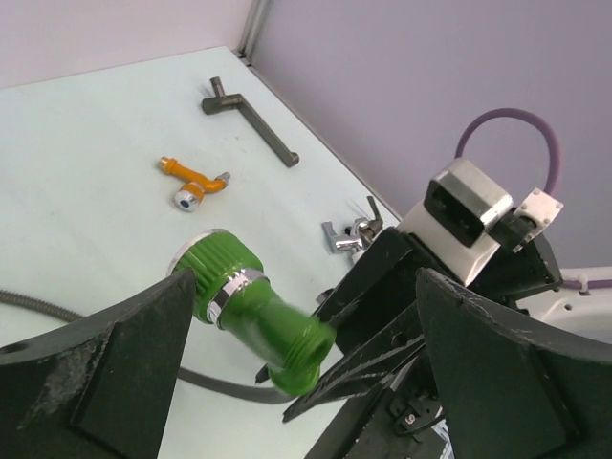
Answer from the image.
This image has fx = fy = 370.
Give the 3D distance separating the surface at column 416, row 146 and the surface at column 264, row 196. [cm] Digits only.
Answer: 33.8
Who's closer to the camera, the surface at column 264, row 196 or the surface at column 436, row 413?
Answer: surface at column 436, row 413
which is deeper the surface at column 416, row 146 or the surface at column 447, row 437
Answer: surface at column 416, row 146
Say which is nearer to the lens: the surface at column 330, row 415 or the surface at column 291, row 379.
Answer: surface at column 291, row 379
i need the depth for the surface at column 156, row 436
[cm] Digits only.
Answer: 11.2
